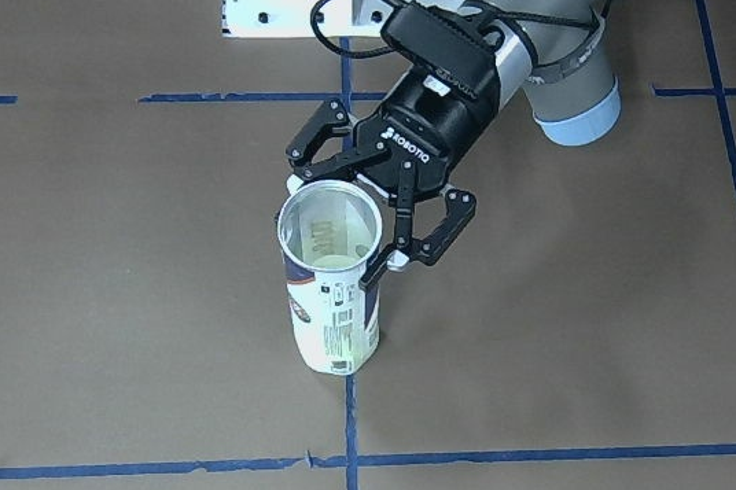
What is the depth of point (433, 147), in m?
0.715
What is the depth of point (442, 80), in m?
0.699
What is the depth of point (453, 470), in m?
0.836
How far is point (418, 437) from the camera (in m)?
0.844
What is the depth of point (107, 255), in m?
0.907
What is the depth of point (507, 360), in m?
0.882
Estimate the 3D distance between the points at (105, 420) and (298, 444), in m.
0.174
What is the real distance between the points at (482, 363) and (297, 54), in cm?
40.2
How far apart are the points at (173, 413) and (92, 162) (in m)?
0.289
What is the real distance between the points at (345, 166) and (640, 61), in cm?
46.2
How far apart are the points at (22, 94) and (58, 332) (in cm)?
27.9
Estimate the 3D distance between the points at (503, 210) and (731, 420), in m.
0.297
